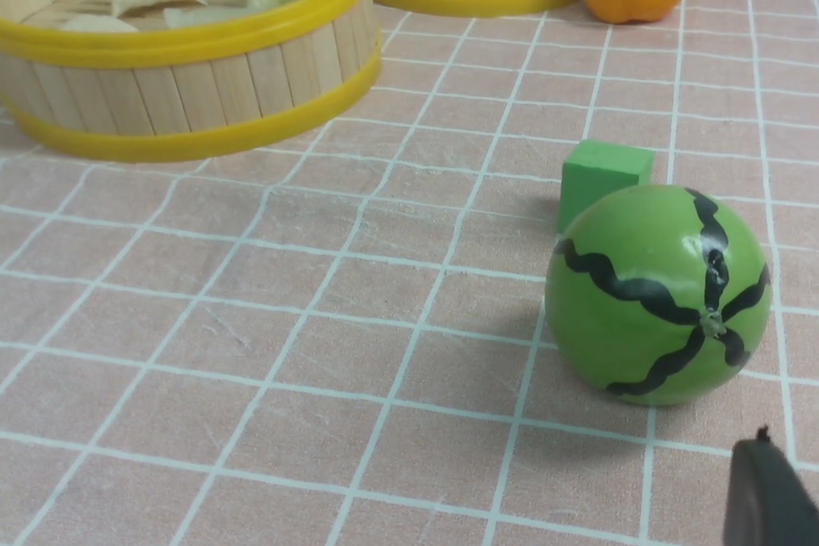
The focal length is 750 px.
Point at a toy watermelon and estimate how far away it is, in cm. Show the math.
Position in the image: (658, 279)
Opposite edges: (557, 246), (758, 341)
Apparent size = √((758 − 557)² + (341 − 246)²) = 222 px
Real size ≈ 7.2 cm
Depth = focal length × real size ÷ apparent size = 750 × 7.2 ÷ 222 = 24.3 cm
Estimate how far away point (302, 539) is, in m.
0.242
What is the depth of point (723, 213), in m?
0.241
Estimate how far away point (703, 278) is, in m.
0.228
